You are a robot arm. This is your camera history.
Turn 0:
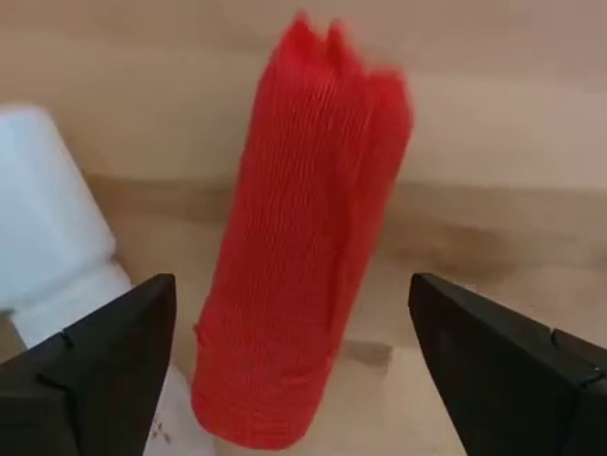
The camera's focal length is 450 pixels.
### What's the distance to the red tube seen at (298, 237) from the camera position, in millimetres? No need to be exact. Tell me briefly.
The camera is 116 mm from the red tube seen at (298, 237).

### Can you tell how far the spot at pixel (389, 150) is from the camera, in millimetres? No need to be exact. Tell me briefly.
Roughly 113 mm from the viewpoint.

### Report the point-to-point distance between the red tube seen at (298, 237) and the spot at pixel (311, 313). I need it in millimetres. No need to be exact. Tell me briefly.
Around 22 mm, point to point.

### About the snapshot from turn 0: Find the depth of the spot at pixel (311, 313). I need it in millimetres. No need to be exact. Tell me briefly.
Estimated at 123 mm.

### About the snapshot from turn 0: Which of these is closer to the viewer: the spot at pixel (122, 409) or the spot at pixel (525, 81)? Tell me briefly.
The spot at pixel (122, 409) is closer to the camera.

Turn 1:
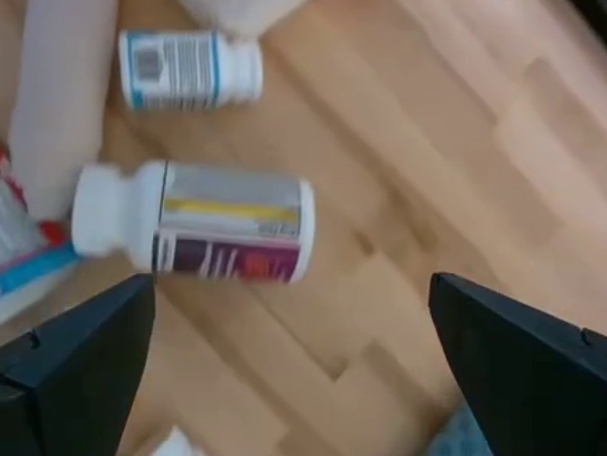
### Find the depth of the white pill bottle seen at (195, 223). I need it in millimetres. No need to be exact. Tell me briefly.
That's 235 mm.

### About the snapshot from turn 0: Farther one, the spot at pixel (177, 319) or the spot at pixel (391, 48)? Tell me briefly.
Looks like the spot at pixel (177, 319).

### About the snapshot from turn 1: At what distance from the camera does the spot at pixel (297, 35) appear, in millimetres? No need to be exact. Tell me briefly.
Roughly 328 mm from the viewpoint.

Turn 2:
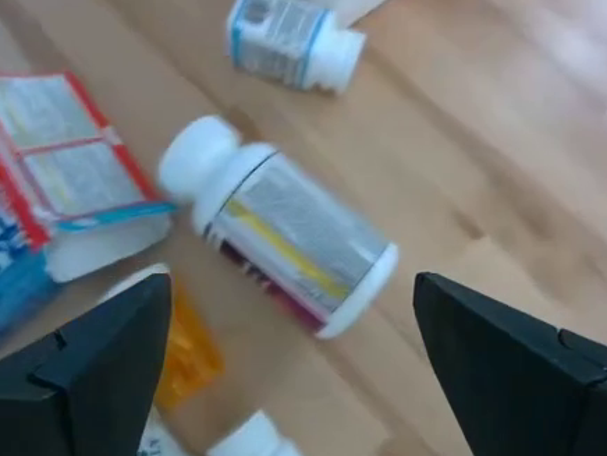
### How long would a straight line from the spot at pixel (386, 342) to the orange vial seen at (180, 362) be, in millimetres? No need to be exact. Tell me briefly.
My estimate is 123 mm.

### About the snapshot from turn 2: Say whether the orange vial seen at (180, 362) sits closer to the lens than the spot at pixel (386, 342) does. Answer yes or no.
Yes.

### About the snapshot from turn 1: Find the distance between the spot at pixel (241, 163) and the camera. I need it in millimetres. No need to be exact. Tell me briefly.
That's 309 mm.

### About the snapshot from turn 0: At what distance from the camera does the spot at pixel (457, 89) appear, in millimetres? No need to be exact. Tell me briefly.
The depth is 142 mm.

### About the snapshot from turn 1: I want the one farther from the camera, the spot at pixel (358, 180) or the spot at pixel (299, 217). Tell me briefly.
The spot at pixel (358, 180) is the more distant one.

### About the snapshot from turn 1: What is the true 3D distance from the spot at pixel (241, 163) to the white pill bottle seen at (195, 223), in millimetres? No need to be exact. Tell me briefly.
Around 87 mm.

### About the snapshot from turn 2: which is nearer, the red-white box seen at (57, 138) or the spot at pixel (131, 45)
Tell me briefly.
Closer: the red-white box seen at (57, 138)

